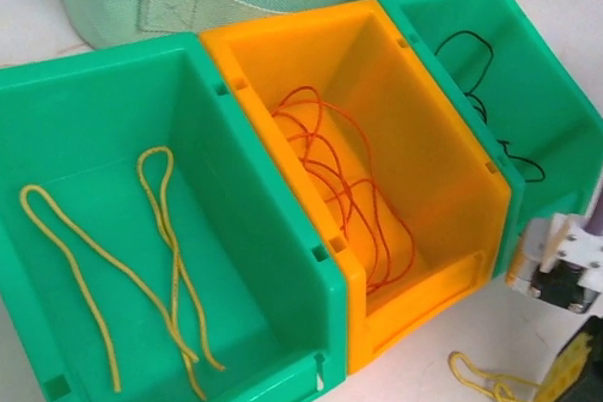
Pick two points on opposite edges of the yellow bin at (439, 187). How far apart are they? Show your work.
Real size ≈ 18.0 cm
Edges: (309, 10), (442, 310)
Size in the image = √((442 − 309)² + (310 − 10)²) = 328 px
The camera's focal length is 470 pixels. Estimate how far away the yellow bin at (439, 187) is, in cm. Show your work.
Distance from the camera = focal length × real size ÷ size in the image = 470 × 18.0 ÷ 328 = 25.8 cm
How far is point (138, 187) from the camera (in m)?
0.264
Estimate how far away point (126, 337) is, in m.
0.236
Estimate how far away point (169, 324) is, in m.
0.243
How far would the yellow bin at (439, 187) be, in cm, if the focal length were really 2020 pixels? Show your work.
Distance from the camera = focal length × real size ÷ size in the image = 2020 × 18.0 ÷ 328 = 110.9 cm
